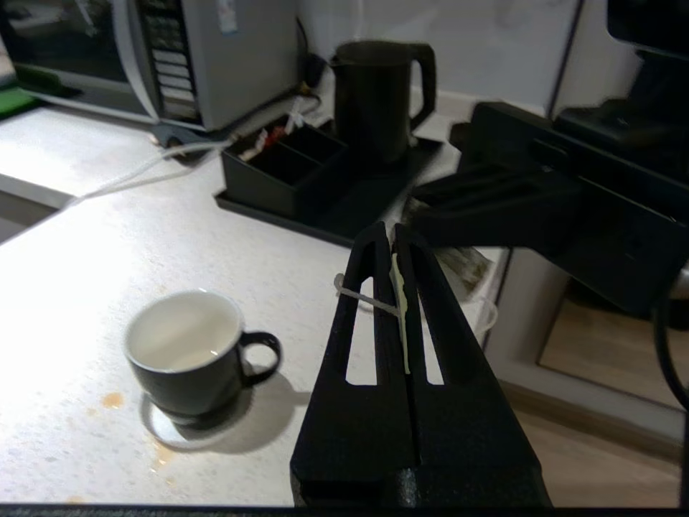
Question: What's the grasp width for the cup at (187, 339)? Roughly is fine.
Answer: 89 mm

